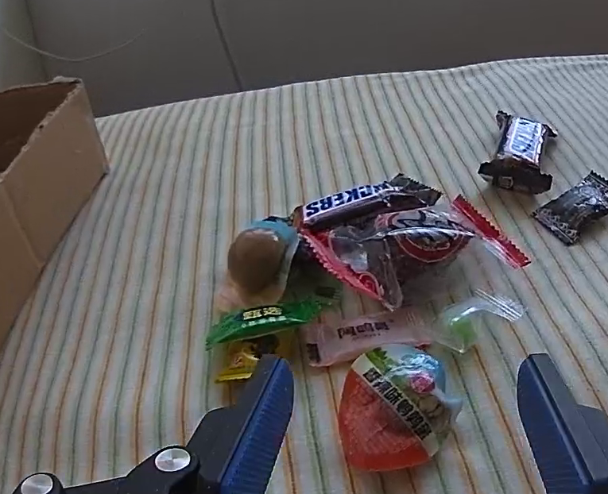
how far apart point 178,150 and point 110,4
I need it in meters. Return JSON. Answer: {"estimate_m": 0.448}
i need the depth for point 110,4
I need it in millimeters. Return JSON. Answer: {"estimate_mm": 598}
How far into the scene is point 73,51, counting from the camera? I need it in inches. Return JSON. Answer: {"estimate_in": 25.1}
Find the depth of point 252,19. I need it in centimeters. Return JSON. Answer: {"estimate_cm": 63.8}
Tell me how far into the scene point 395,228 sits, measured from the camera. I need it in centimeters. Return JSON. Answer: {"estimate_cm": 19.0}
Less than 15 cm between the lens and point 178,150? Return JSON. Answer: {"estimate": false}
